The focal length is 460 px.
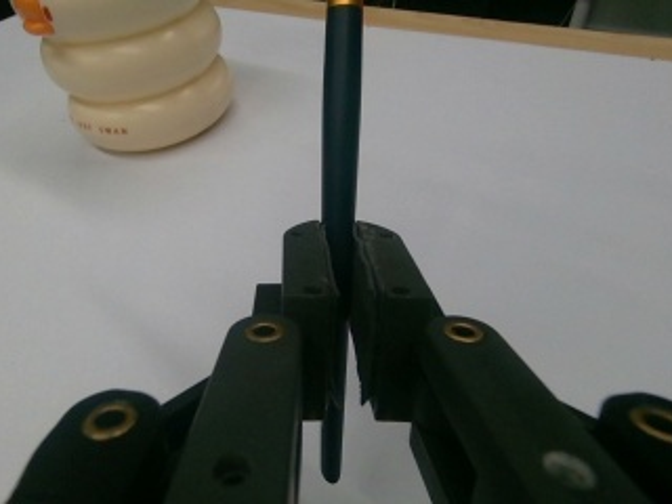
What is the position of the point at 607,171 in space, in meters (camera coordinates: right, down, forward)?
(0.128, -0.038, 0.225)

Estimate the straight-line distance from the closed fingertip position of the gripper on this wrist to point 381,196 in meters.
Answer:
0.117

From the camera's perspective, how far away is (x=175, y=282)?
19.0 cm

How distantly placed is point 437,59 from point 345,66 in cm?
27.2

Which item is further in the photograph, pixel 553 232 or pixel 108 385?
pixel 553 232

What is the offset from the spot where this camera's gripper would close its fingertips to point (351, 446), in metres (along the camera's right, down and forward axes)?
(0.004, 0.052, 0.026)

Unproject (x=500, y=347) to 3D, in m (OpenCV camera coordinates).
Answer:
(0.023, 0.014, 0.066)

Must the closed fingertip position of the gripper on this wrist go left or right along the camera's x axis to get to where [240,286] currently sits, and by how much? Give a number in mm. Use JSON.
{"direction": "left", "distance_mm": 40}

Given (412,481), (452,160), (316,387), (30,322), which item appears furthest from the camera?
(452,160)

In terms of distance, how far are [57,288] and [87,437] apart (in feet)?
0.552

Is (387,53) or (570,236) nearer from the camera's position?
(570,236)

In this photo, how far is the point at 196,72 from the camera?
0.246 meters

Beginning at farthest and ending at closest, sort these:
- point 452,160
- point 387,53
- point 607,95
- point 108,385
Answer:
point 387,53 → point 607,95 → point 452,160 → point 108,385

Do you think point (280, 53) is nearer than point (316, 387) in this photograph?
No

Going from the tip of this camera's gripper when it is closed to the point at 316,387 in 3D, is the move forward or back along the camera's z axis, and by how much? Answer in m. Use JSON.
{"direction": "back", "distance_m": 0.037}

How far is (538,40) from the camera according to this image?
1.229ft

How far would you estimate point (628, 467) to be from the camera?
5.5cm

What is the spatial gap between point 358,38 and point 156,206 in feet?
0.579

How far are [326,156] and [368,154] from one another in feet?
0.548

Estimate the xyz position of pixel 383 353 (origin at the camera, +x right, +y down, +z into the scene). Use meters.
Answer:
(0.008, 0.016, 0.075)

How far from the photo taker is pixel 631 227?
0.198 meters

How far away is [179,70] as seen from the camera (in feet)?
0.778

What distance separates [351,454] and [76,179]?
216 millimetres

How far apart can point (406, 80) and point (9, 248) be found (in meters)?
0.253

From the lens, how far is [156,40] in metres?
0.224

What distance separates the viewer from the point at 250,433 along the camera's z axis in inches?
1.95

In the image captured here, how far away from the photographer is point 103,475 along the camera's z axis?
1.80 inches
